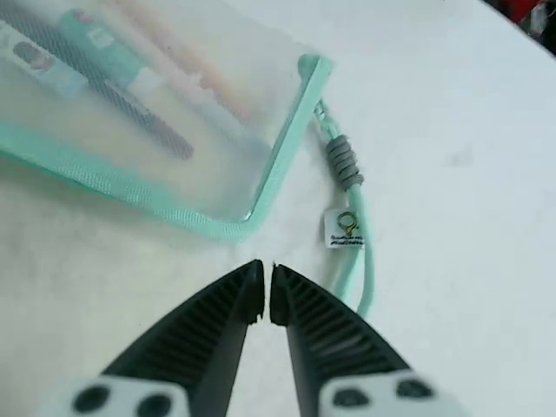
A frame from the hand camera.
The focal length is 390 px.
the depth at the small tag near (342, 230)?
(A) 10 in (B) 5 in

(A)

